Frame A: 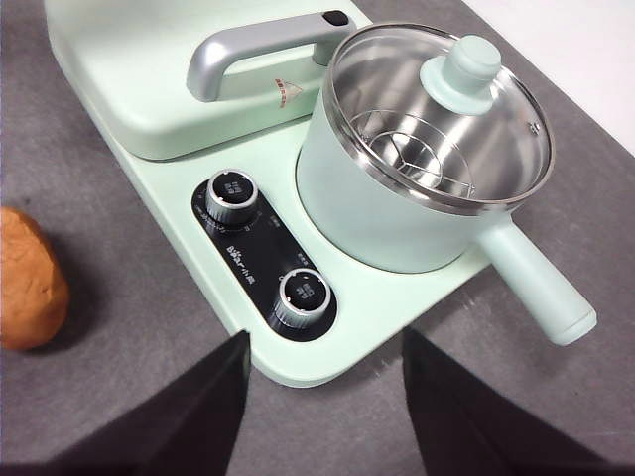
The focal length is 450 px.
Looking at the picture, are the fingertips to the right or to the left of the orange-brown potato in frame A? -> right
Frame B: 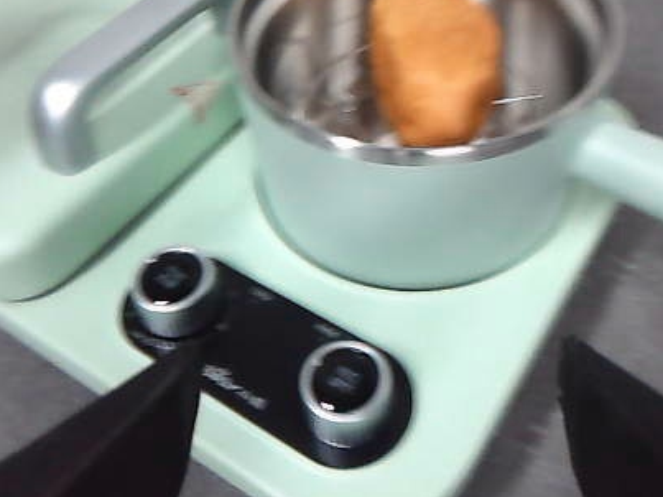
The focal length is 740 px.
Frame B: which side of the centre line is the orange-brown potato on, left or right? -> right
